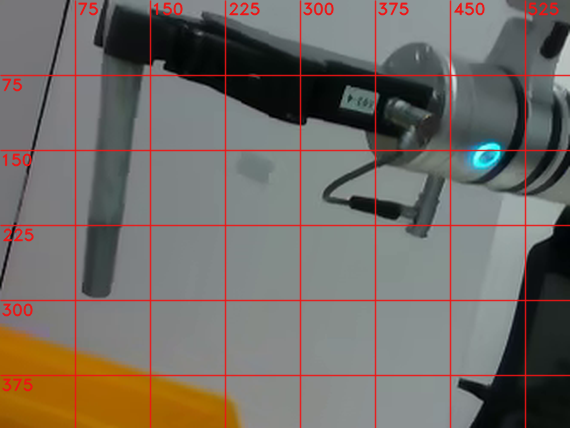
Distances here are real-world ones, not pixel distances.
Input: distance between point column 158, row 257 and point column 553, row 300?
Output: approx. 167.4 cm
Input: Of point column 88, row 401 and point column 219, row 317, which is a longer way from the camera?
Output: point column 219, row 317
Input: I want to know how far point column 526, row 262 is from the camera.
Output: approx. 245.8 cm
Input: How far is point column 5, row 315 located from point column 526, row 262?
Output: approx. 174.4 cm
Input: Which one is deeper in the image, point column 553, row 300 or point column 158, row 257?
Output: point column 553, row 300
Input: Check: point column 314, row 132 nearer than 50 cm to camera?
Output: no
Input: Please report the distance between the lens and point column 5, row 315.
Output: approx. 91.4 cm
